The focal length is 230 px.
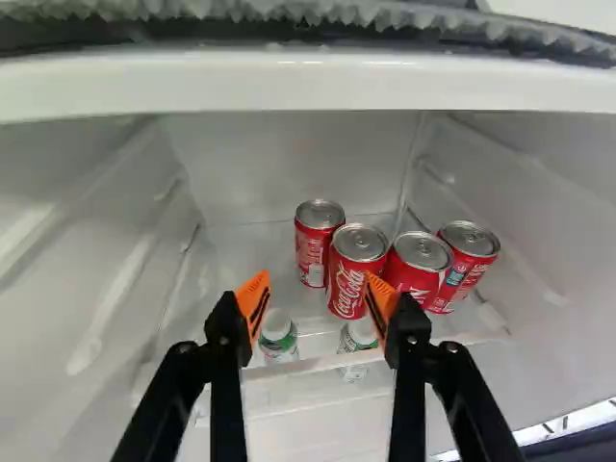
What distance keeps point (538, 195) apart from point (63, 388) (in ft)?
1.334

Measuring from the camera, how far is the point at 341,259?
213 millimetres

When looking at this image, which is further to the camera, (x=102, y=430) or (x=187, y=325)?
(x=187, y=325)

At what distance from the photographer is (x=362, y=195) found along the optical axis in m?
0.427

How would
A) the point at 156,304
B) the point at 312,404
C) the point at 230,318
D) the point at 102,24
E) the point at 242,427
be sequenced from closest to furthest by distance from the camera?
the point at 102,24
the point at 242,427
the point at 230,318
the point at 156,304
the point at 312,404

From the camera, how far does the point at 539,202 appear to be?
0.214 metres

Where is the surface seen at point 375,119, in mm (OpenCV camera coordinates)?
(89, -184, 349)

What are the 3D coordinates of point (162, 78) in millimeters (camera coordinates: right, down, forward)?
(-48, -51, 70)

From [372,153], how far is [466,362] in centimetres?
33.9

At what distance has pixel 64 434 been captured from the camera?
0.454ft

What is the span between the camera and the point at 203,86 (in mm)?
75

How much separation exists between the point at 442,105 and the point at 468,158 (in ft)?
0.829

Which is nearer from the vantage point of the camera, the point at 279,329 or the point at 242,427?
the point at 242,427

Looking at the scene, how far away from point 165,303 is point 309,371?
186mm

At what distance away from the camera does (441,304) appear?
0.263 metres

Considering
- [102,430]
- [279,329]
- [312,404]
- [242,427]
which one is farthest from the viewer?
[312,404]

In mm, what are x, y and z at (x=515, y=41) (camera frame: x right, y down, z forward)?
(74, -74, 82)

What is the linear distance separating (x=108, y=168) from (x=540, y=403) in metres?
0.479

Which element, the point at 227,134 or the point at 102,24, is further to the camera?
the point at 227,134

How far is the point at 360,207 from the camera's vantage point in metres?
0.442

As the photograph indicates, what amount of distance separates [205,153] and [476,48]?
1.124ft

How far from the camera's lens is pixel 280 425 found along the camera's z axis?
351 millimetres

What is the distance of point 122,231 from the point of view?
0.694 ft
